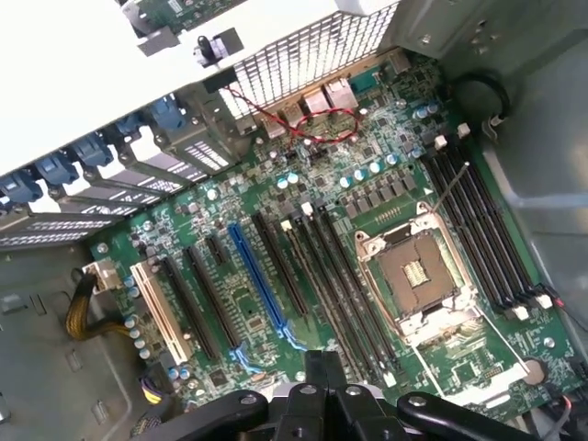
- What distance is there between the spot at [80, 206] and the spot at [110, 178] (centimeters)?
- Approximately 3.7 centimetres.
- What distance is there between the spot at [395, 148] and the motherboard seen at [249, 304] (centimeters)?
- Approximately 17.4 centimetres.
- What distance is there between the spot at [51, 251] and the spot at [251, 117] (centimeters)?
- Approximately 17.6 centimetres.
